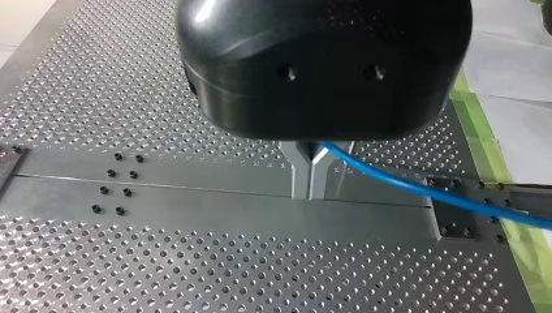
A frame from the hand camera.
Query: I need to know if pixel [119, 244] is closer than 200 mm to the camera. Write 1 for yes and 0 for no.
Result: 0
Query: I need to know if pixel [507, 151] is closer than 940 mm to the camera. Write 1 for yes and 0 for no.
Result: 1
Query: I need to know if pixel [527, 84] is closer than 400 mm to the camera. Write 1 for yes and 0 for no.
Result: 0
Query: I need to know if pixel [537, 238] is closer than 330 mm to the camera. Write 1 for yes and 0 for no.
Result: 0
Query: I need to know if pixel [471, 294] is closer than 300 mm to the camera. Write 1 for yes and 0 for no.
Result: 0
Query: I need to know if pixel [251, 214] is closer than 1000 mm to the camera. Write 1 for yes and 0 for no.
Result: 1
